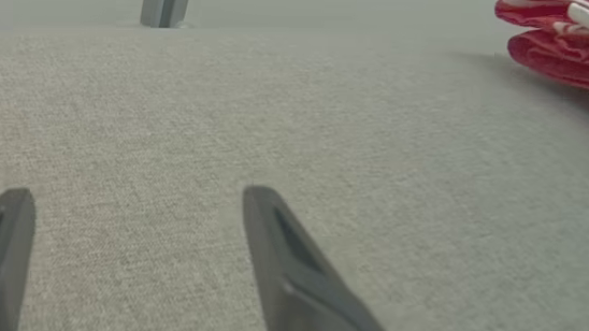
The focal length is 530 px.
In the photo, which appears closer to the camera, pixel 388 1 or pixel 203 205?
pixel 203 205

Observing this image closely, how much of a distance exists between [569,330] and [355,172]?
88 millimetres

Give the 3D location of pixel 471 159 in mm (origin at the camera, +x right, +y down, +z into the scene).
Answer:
(81, -3, 282)

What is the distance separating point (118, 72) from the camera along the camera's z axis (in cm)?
25.7

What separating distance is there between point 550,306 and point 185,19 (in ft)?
1.903

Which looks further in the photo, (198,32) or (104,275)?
(198,32)

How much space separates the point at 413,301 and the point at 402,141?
4.11 inches

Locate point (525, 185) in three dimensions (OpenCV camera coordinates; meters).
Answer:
(0.102, 0.008, 0.276)

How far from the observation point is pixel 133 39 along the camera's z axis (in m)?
0.302

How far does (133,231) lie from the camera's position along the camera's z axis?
17.0cm

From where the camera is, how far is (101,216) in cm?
17.0

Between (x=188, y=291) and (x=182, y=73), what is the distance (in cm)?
14.6

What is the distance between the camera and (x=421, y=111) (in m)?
0.314

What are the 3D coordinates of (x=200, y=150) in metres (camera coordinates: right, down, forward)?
(-0.037, -0.005, 0.217)

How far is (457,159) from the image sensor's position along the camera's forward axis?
0.913 ft

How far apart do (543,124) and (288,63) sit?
146 millimetres

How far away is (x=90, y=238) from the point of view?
0.161 meters

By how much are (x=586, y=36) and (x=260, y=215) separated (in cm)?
34.4

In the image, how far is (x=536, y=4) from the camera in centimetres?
39.3

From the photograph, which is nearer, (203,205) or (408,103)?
(203,205)

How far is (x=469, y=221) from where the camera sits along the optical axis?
237mm

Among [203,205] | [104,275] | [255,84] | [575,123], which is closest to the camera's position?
[104,275]

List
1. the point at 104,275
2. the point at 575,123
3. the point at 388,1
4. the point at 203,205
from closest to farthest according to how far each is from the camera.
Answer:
the point at 104,275 → the point at 203,205 → the point at 575,123 → the point at 388,1
